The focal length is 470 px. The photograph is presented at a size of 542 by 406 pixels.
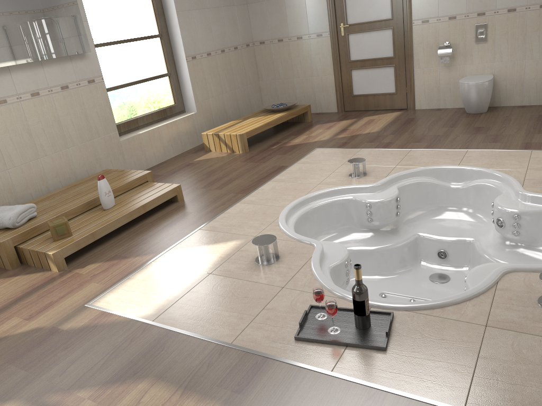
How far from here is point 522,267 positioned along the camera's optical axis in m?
2.32

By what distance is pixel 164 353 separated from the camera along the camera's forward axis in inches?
84.4

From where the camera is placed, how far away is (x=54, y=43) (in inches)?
161

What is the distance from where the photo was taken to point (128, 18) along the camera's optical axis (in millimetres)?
5092

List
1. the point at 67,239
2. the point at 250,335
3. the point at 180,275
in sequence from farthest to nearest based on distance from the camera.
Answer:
the point at 67,239 → the point at 180,275 → the point at 250,335

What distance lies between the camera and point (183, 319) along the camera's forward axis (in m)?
2.37

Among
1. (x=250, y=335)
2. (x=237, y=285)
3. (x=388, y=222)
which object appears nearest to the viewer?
(x=250, y=335)

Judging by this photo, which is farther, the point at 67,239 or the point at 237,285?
the point at 67,239

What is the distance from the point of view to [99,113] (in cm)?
464

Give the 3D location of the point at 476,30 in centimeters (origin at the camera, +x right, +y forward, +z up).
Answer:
(231, 528, 194)

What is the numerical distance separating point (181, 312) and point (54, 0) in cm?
317

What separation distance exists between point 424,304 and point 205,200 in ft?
7.42

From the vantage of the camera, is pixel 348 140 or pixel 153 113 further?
pixel 153 113

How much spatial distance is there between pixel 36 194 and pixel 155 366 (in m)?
2.71

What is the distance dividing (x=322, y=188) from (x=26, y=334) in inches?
91.5

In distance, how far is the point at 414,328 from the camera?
2049 millimetres

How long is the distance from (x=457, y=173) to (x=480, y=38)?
2366 millimetres

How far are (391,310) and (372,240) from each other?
1.52m

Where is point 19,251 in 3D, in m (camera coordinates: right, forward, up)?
(-1.75, 3.27, -0.34)

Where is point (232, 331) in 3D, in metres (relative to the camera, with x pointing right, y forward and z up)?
(-0.18, 2.22, -0.61)

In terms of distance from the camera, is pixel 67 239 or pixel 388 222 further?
pixel 388 222

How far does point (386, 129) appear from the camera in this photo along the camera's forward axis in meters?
5.26

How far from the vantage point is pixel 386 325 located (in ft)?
6.82
